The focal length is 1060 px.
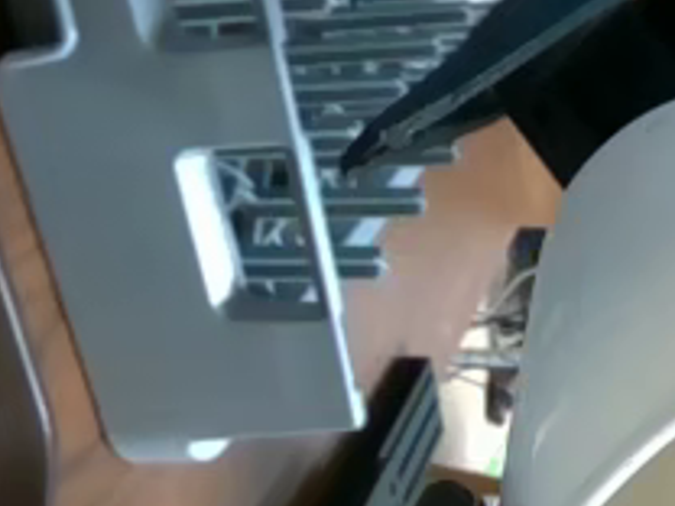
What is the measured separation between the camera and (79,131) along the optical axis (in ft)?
1.142

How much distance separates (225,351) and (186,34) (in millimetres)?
113

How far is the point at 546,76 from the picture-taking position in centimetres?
24.0

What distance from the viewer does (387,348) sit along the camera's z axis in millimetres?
668

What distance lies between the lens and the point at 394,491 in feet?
2.004

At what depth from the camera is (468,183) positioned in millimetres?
824

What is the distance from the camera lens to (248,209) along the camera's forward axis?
35.5cm

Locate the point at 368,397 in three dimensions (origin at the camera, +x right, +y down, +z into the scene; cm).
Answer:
(2.1, 8.6, 64.6)

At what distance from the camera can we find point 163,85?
1.085ft

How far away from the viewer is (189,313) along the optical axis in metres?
0.372

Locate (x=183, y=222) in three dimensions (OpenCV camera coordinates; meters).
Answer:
(-0.049, -0.011, 0.354)

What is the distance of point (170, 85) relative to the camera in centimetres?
33.0

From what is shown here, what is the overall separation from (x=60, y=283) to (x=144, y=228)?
0.139ft

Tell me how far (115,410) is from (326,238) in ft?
0.375

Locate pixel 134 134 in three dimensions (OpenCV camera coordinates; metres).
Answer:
(-0.062, -0.038, 0.343)
